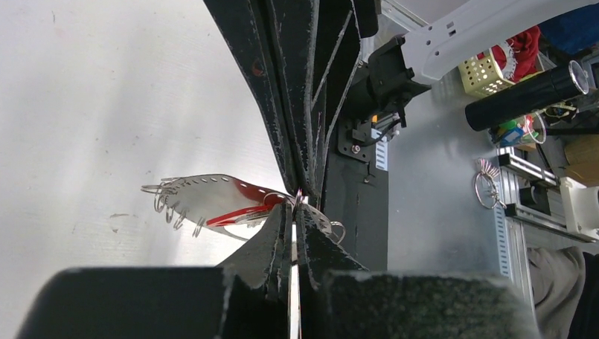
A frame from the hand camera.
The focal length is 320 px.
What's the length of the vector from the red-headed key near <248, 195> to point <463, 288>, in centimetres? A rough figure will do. 14cm.
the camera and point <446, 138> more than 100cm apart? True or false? False.
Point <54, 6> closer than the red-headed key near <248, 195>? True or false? False.
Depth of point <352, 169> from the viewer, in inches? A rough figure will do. 21in.
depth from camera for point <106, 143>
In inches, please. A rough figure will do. 14in.
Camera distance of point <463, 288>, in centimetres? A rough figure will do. 3cm.
